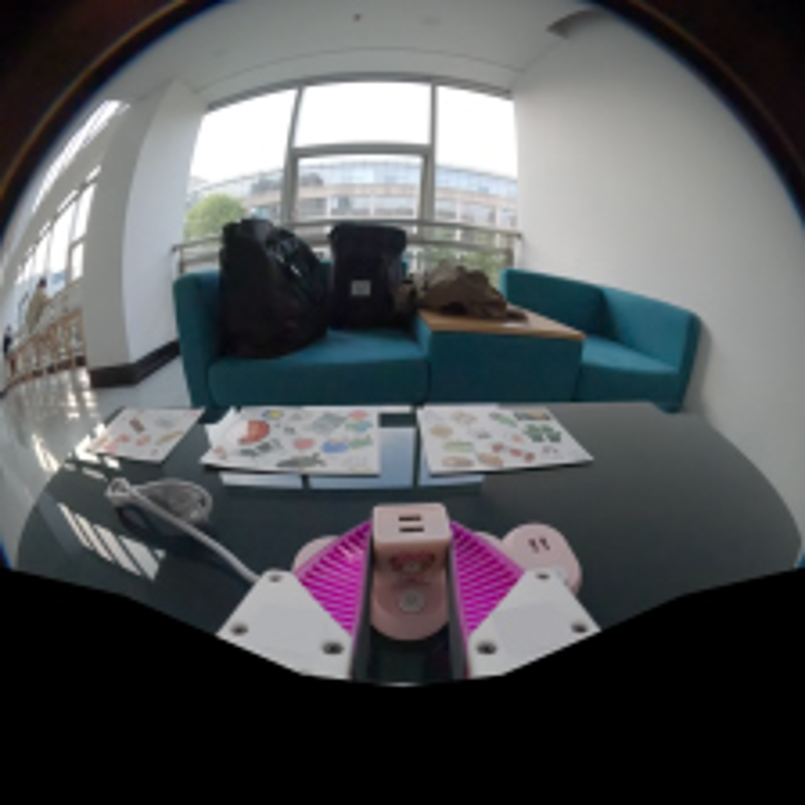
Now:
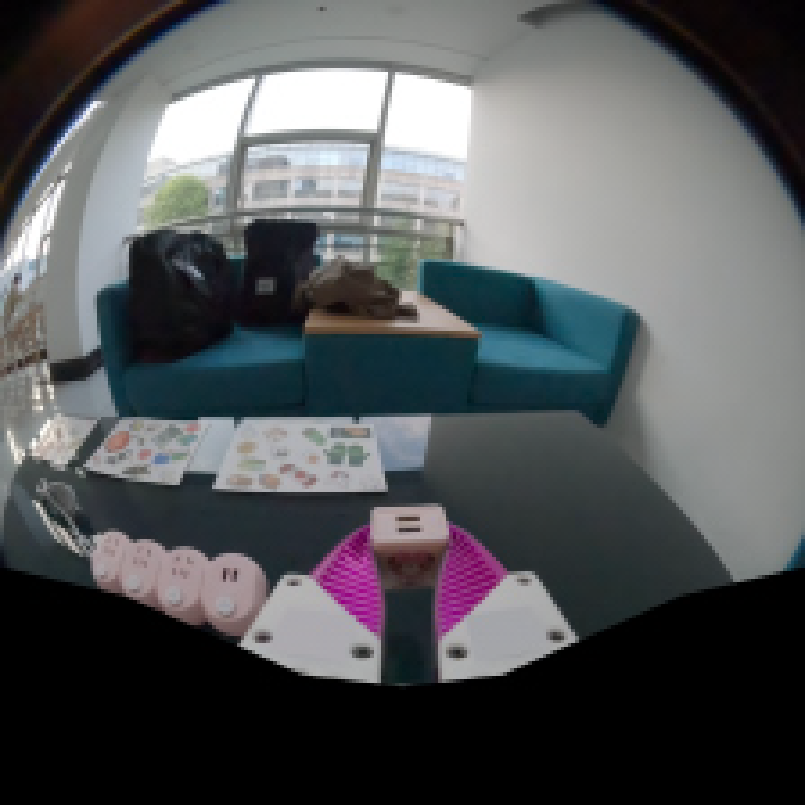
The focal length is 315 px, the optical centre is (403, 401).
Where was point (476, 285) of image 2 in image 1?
[552, 294]
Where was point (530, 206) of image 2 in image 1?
[588, 217]
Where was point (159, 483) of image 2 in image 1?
[348, 473]
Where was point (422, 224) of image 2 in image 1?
[480, 236]
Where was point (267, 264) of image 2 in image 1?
[360, 267]
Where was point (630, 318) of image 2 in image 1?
[694, 321]
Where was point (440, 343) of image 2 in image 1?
[553, 343]
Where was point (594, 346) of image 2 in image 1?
[664, 349]
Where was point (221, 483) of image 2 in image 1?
[435, 465]
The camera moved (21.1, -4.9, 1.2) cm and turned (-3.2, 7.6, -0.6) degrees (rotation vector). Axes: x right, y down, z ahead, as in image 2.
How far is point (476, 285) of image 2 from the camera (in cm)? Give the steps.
Same point in image 1: (552, 294)
Lens distortion: too large to triangulate
Depth by eye ≈ 141.3 cm
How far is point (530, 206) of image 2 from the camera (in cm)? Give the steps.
Same point in image 1: (588, 217)
Lens distortion: too large to triangulate
Depth by eye ≈ 151.1 cm
